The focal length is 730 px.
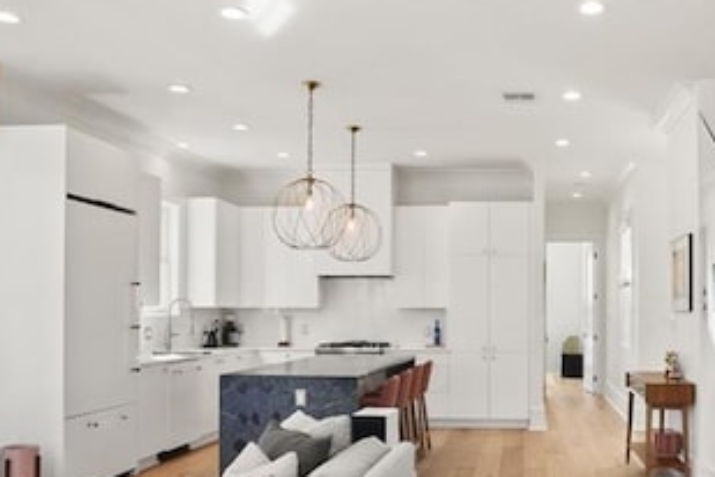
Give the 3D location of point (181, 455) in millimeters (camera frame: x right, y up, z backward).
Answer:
(-1579, -2026, -7062)

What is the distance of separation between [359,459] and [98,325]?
3.33 meters

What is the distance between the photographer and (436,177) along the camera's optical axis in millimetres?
8927

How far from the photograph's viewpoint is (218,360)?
26.0 ft

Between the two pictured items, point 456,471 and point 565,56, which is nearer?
point 565,56

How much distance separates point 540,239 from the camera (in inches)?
315

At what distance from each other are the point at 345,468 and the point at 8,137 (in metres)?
3.94

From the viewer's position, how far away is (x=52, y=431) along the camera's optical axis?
5.40 meters

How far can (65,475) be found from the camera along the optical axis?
5.38m

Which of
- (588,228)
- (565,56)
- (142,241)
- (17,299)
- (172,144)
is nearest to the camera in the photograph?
(565,56)

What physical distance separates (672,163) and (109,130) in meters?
4.91

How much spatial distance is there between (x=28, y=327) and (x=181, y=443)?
6.60 ft

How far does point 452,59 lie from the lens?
195 inches

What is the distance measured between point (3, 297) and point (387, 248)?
3975 millimetres

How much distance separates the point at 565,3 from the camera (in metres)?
3.94

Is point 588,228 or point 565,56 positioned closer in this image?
point 565,56

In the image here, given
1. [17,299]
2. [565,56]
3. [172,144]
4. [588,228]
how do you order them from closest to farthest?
[565,56] → [17,299] → [172,144] → [588,228]

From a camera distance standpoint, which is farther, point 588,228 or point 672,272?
point 588,228

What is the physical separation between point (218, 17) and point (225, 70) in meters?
1.00

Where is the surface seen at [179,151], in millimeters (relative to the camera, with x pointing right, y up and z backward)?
(-1791, 875, -8373)

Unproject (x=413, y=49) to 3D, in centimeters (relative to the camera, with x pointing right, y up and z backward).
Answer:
(39, 119, -485)

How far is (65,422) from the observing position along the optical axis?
17.8 ft

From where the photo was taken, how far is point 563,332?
1402cm
